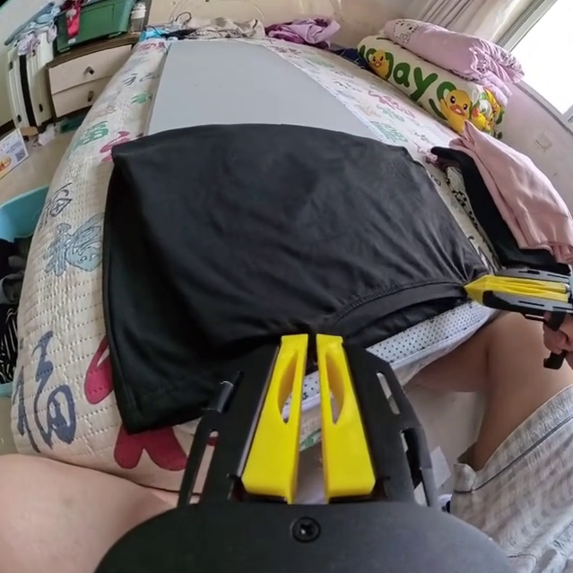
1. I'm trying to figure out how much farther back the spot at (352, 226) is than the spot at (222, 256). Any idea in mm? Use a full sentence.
The depth of the spot at (352, 226) minus the depth of the spot at (222, 256) comes out to 68mm.
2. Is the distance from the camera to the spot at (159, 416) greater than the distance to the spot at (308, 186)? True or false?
false
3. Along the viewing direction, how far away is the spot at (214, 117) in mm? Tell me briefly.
The spot at (214, 117) lies at roughly 384mm from the camera.
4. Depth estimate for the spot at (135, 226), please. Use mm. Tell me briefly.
The spot at (135, 226) appears at a camera distance of 222mm.
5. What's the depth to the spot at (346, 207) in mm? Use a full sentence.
The distance from the camera to the spot at (346, 207) comes out to 304mm.
